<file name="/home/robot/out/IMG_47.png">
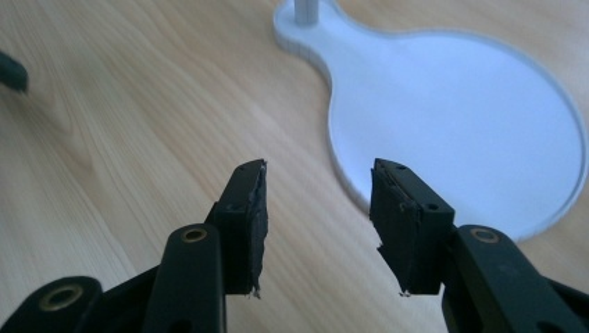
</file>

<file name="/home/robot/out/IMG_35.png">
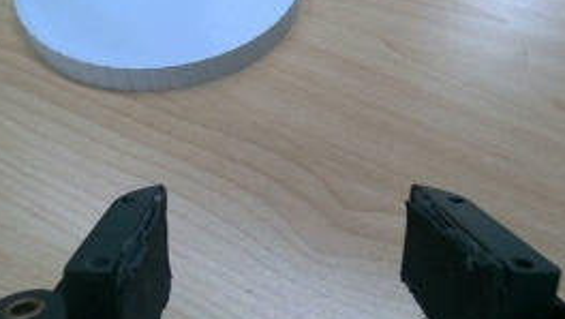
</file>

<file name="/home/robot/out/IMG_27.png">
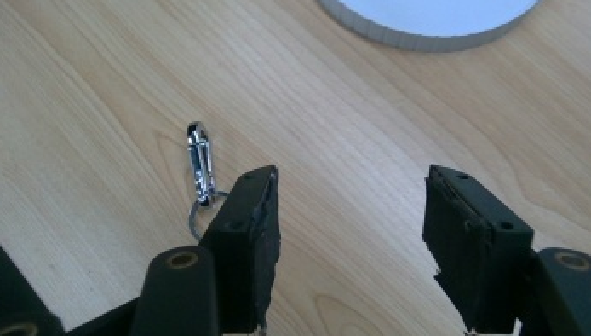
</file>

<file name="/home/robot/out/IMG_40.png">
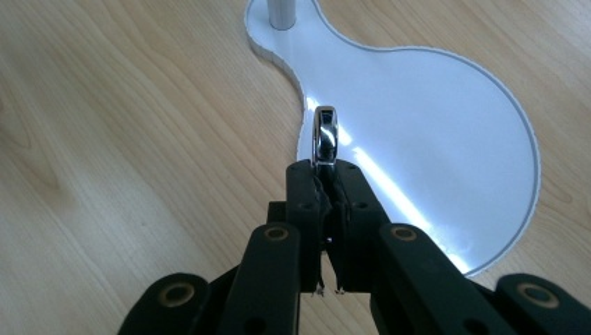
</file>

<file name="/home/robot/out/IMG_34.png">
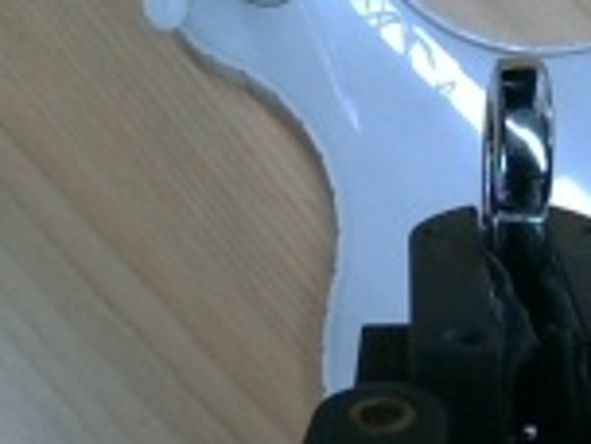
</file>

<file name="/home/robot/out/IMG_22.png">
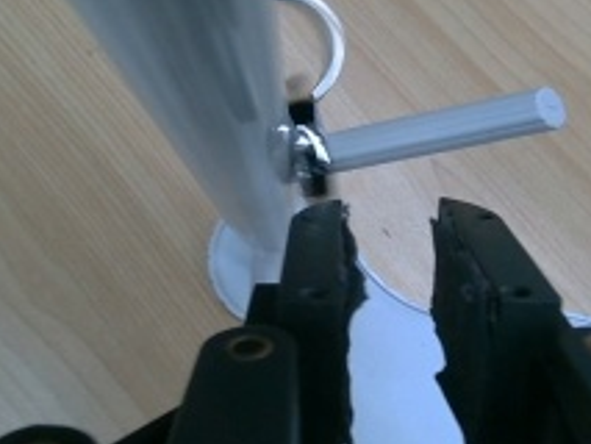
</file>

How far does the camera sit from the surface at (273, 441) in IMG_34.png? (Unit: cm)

23.2 centimetres

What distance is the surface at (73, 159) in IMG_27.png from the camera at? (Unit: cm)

22.1 centimetres

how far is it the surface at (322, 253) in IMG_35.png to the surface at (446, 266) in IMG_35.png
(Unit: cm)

11.3 centimetres

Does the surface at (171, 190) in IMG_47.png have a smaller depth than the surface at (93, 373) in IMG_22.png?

Yes

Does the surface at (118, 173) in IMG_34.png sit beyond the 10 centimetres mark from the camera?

Yes

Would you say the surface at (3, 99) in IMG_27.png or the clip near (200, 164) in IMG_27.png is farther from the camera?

The surface at (3, 99) in IMG_27.png

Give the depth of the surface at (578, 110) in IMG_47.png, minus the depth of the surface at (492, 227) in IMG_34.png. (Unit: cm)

11.7 centimetres

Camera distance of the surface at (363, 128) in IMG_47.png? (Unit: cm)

21.3 centimetres

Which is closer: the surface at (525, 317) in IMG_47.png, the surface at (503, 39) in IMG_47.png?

The surface at (525, 317) in IMG_47.png

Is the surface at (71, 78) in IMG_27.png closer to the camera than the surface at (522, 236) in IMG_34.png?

No

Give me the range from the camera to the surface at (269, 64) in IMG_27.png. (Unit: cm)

22.9 centimetres

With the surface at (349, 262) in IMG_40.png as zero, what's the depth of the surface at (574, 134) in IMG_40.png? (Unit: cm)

14.7 centimetres

